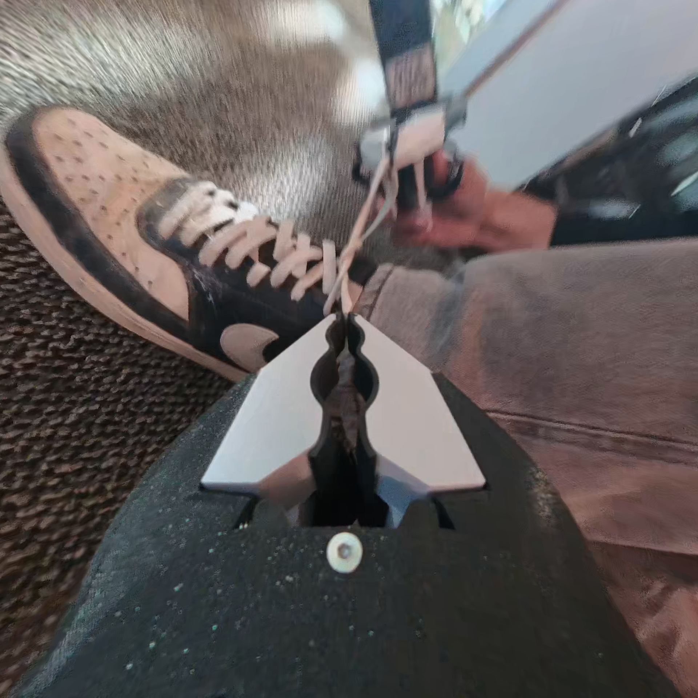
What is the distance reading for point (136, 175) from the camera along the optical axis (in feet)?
0.562

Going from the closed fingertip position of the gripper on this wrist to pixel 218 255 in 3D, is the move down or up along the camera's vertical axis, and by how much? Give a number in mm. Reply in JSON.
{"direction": "up", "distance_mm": 40}

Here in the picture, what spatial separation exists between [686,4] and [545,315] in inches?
20.71

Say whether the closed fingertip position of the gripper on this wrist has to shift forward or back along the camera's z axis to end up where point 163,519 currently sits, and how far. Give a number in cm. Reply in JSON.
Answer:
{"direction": "back", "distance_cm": 9.5}

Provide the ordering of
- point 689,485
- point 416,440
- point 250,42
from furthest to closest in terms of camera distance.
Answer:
point 250,42 > point 689,485 > point 416,440

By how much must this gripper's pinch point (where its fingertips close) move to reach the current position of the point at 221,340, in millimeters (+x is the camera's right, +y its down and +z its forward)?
(-80, 9, 31)

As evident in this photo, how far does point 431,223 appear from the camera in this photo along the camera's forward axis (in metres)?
0.270

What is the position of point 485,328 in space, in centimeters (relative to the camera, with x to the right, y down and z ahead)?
(6.4, -1.0, 13.7)

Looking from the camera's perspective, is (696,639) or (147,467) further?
(696,639)

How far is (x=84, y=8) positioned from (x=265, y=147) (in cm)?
16.5

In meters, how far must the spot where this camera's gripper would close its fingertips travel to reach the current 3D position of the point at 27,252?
0.195

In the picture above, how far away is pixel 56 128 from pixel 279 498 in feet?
0.740

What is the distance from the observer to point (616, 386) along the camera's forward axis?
4.32 inches

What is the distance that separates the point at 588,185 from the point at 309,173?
1.192 meters

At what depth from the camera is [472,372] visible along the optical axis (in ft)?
0.455

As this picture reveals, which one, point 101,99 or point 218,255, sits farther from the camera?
point 101,99

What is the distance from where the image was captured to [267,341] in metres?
0.178

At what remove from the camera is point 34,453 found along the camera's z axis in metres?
0.149

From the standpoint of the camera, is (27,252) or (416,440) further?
(27,252)

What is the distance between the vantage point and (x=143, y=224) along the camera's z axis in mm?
167

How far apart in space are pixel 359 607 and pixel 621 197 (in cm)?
148.2

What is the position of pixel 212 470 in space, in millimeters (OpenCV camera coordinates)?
(-31, 28, 67)

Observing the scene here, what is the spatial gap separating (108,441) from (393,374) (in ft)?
0.581

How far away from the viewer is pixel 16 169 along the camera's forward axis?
0.153 m

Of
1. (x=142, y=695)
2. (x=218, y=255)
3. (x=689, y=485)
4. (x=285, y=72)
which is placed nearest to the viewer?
(x=142, y=695)

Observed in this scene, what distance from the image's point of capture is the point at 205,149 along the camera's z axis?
28.4cm

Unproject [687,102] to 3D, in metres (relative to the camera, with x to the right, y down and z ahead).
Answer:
(1.177, -0.859, 1.019)
